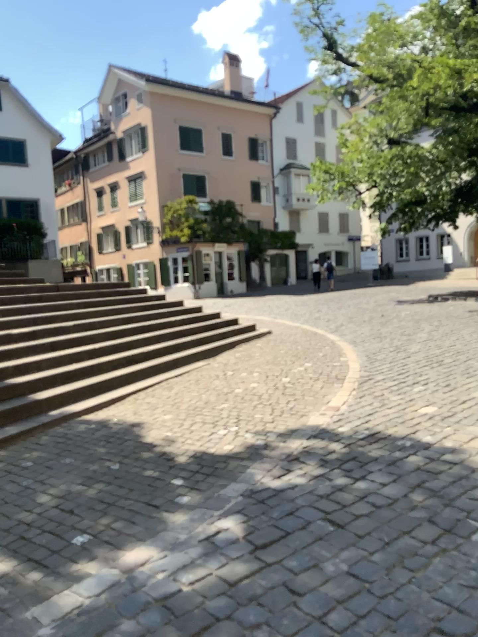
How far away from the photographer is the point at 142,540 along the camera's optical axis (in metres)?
2.97

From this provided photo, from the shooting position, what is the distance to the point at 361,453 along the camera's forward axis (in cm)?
407

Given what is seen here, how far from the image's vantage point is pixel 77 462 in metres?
4.12

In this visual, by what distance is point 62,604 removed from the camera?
2418 mm

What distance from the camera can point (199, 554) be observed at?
2773 millimetres

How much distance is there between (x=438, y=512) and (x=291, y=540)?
893 mm

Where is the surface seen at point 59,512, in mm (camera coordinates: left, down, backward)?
(1142, 1243, -3340)

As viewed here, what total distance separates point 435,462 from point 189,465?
181cm

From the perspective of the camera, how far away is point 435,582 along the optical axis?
94.2 inches

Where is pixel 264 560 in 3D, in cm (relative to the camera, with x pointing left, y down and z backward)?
(-12, 123, -267)

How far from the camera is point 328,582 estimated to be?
245cm

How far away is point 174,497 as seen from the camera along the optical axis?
350 centimetres

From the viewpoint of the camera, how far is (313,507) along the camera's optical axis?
10.6 ft

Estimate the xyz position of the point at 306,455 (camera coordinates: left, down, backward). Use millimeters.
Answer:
(-515, 1078, -4094)
